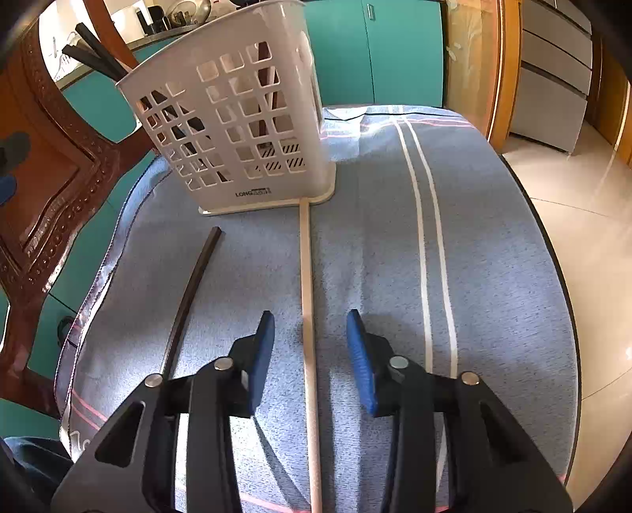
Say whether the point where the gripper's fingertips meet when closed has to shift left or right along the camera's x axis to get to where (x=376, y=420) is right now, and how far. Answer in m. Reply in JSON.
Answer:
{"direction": "right", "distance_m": 0.029}

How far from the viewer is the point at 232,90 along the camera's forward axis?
11.9 cm

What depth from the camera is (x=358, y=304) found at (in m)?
0.133

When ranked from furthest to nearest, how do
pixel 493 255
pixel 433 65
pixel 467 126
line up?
pixel 433 65 → pixel 467 126 → pixel 493 255

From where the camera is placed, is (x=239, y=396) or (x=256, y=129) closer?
(x=239, y=396)

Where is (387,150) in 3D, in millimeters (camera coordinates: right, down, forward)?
(70, -99, 203)

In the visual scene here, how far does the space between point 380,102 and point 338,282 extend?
4.714ft

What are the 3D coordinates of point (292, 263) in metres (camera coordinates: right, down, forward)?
(-0.013, 0.004, 0.159)

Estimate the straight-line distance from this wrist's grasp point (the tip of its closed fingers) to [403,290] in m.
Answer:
0.054

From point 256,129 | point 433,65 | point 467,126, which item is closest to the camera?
point 256,129

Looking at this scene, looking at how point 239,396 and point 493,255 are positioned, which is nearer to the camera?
point 239,396

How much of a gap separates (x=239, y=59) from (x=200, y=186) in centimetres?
11.7

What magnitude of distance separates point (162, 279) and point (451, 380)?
205mm

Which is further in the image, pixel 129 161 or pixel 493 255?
pixel 129 161

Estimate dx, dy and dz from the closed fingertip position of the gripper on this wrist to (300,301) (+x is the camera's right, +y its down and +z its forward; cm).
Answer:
(-0.8, -1.0, 1.2)

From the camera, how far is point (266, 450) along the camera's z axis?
0.092 m

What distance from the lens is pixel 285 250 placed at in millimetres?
166

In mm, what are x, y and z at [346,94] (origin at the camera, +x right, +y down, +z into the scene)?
(196, -944, 1177)

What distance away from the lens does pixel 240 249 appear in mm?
176

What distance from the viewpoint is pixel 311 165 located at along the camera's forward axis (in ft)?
0.548

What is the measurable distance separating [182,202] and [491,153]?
1.038 feet

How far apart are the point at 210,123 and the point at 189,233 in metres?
0.102

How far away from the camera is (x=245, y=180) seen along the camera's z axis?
0.182 metres

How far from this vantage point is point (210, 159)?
166 mm

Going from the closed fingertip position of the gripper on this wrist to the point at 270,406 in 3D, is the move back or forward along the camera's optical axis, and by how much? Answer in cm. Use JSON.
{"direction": "back", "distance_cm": 2.2}

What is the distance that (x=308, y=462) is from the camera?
0.085 metres

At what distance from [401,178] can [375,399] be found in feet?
0.540
